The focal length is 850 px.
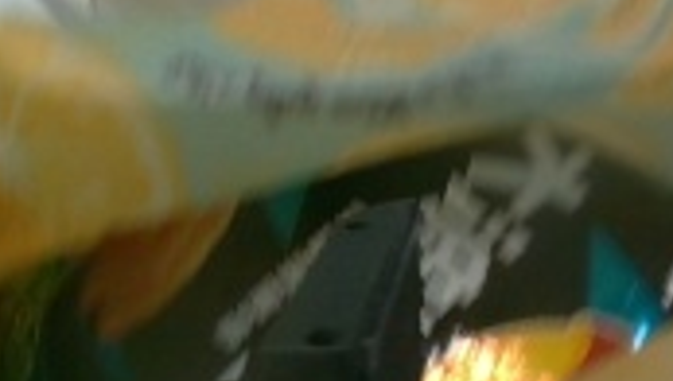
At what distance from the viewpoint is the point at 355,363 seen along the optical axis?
0.073 metres

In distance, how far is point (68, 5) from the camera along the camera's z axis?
38.5 cm

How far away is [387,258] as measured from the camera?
0.299 feet

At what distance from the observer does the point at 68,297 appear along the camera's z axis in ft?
0.683
